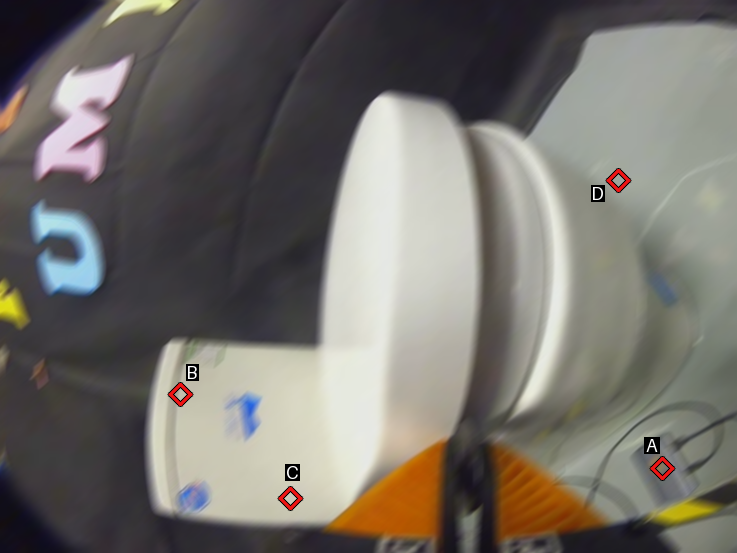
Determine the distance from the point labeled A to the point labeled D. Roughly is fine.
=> 22 inches
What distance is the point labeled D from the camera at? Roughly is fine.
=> 19 inches
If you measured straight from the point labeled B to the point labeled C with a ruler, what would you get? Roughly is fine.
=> 10 inches
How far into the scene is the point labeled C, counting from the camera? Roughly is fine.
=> 14 inches
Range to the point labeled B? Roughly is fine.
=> 18 inches
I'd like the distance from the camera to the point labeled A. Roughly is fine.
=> 11 inches
